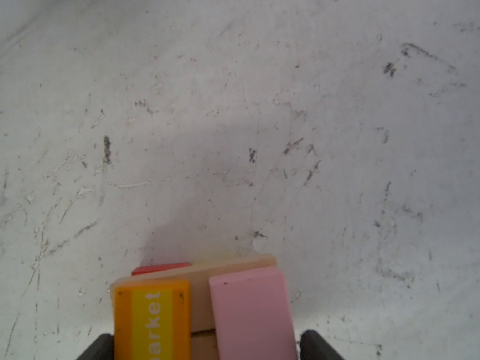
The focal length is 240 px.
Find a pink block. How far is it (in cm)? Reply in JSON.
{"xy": [251, 308], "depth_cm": 9.3}
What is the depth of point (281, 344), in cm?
9.3
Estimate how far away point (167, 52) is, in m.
0.14
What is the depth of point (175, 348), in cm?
9.2
